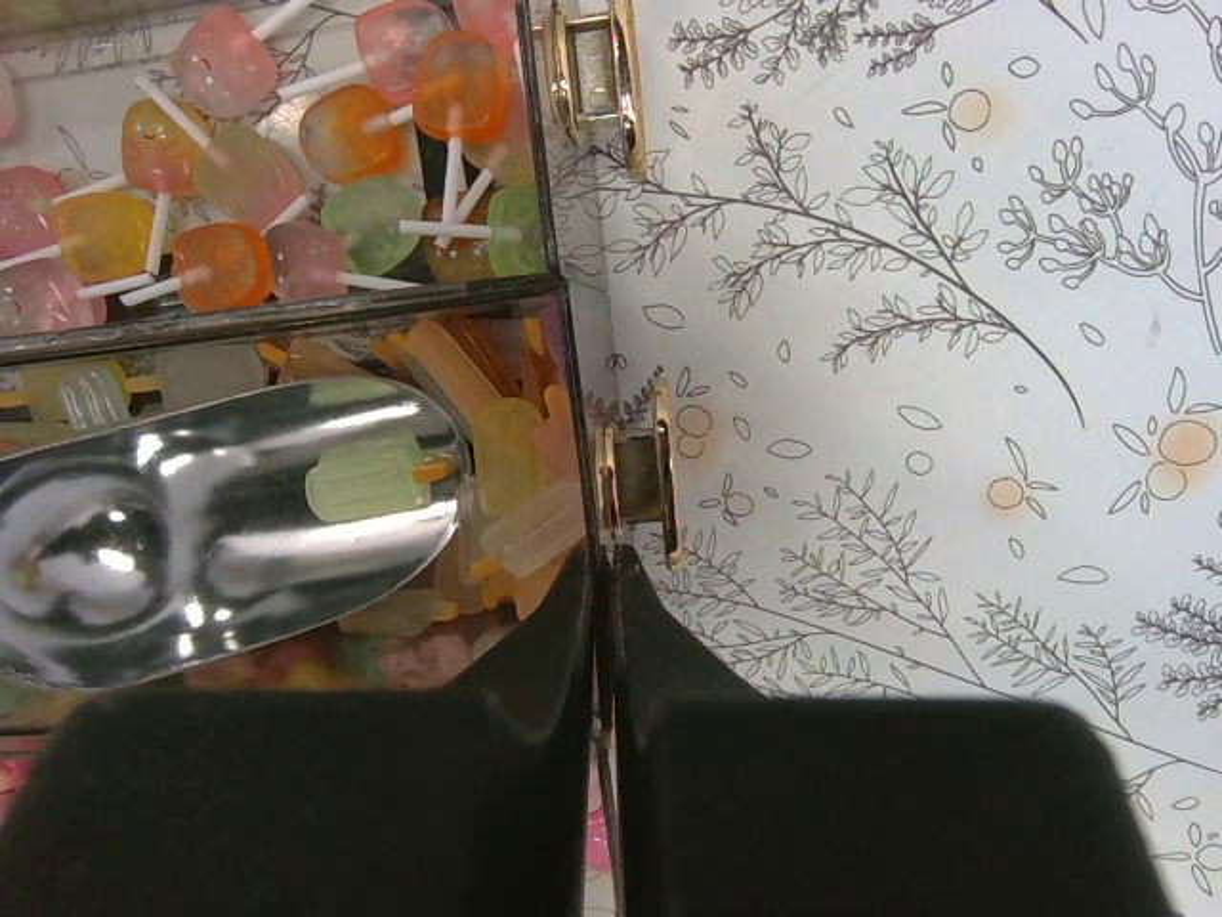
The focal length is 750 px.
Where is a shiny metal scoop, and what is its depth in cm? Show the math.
Pixel: (167, 549)
Edges: (190, 409), (256, 644)
Apparent span = √((256 - 190)² + (644 - 409)²) = 244 px
Physical span ≈ 5.5 cm
Depth = focal length · physical span / apparent span = 750 · 5.5 / 244 = 16.9 cm
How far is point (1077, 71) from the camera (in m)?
0.163
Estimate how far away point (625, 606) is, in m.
0.108
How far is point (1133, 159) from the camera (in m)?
0.166
